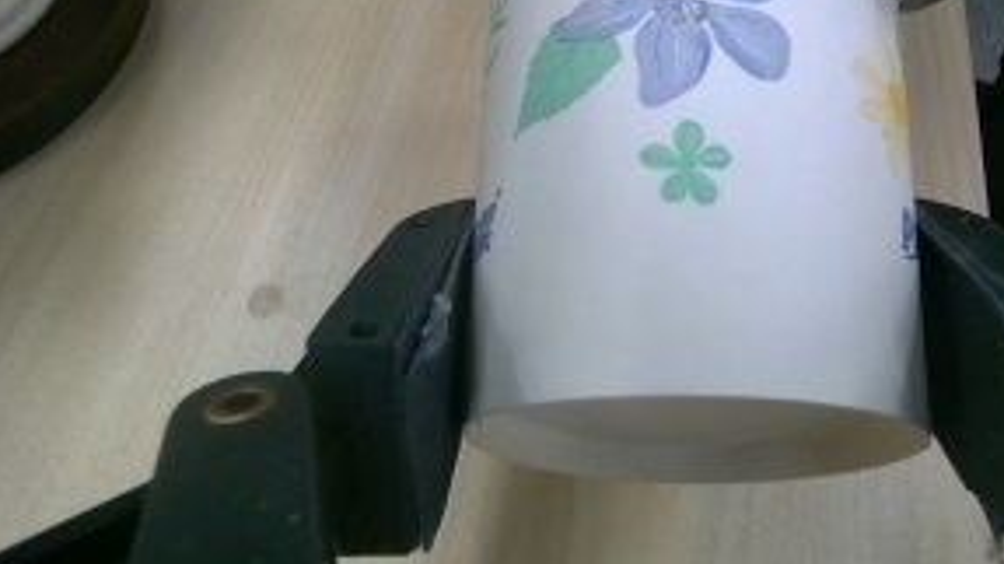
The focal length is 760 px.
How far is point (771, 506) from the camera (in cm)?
14.1
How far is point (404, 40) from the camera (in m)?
0.176
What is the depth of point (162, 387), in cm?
13.1
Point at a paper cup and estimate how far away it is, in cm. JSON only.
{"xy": [701, 271], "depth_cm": 6.6}
